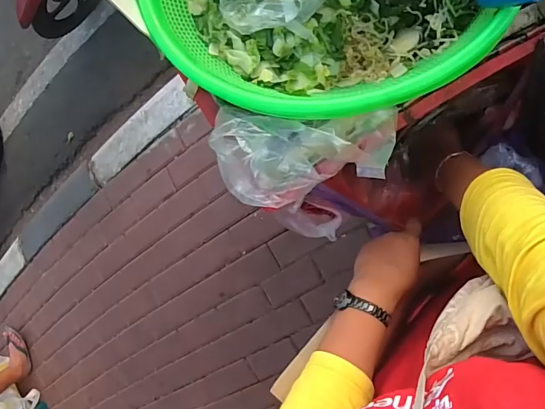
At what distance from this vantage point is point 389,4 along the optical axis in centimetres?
43.9

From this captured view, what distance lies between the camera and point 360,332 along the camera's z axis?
0.457m

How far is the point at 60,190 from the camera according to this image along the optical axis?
1.742 meters

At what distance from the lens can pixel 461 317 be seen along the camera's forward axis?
0.364 meters

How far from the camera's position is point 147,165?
5.188ft

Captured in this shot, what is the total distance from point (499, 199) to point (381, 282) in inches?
6.32

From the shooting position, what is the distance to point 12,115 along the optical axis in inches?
77.70

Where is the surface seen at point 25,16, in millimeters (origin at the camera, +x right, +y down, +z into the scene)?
(-887, -643, 1302)

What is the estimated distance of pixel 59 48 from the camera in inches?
70.59

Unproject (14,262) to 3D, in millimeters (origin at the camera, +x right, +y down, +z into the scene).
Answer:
(-1251, 212, 1901)

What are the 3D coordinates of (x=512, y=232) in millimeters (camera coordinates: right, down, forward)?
(210, 21, 361)

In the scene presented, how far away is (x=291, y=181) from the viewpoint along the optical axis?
435 millimetres

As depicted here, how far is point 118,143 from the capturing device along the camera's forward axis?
1605mm
